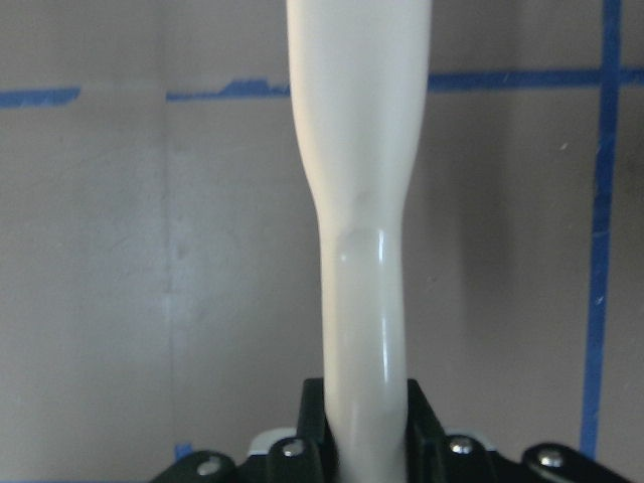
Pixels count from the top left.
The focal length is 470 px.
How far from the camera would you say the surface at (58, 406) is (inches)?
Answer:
11.7
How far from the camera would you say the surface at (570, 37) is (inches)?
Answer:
10.1
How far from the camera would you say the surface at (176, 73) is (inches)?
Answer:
10.7
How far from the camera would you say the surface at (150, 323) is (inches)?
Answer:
11.3
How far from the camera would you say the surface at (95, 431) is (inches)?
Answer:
11.6
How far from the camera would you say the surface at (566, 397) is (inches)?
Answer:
10.8
